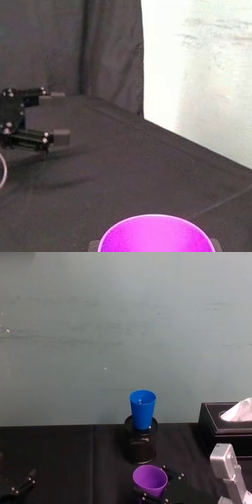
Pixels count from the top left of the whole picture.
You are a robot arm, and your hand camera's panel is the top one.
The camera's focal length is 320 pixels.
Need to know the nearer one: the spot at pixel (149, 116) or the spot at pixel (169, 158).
spot at pixel (169, 158)
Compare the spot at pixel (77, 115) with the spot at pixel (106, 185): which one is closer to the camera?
spot at pixel (106, 185)
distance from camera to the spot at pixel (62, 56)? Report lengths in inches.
33.5
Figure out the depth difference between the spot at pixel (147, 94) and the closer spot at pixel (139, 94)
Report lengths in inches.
10.0
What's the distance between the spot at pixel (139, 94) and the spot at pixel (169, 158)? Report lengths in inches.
18.1
